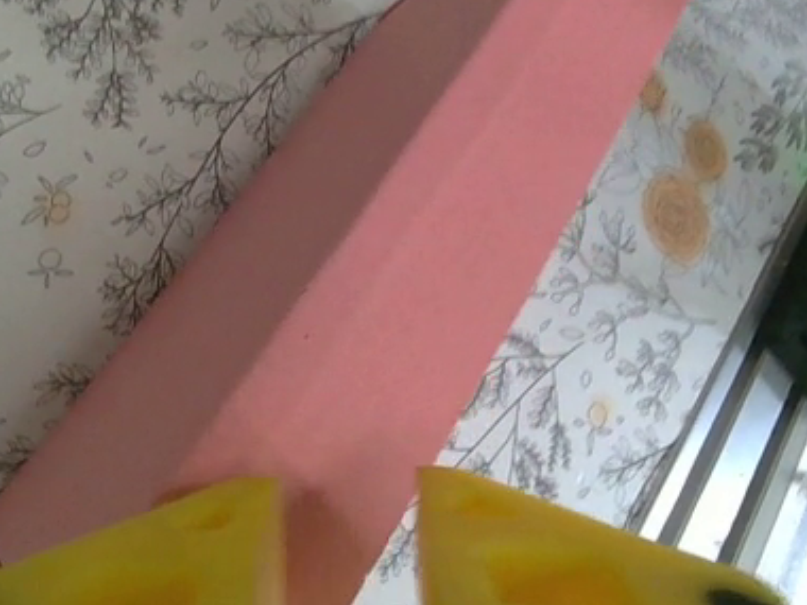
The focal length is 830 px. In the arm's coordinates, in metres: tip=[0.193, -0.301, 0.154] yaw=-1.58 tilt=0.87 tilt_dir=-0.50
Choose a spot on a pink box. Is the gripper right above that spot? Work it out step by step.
Pink box: pixel (313, 353)
Spot straight below the gripper: (307, 505)
Error right in the image ≈ 0.002 m
Error up in the image ≈ 0.019 m
Image right, in the arm's axes = (cos(yaw), sin(yaw)) = (cos(-1.58), sin(-1.58)) = (-0.009, -1.000)
Image up, in the arm's axes = (-sin(yaw), cos(yaw)) = (1.000, -0.009)
Move = error right × image right + error up × image up = 0.002 × (-0.009, -1.000) + 0.019 × (1.000, -0.009) = (0.019, -0.002) m
New position = tip + move = (0.193, -0.301) + (0.019, -0.002) = (0.212, -0.303) m
Length of the move = √(0.019² + (-0.002)²) = 0.019 m
Lined up (within 0.02 m)? 0.019 < 0.02, so yes
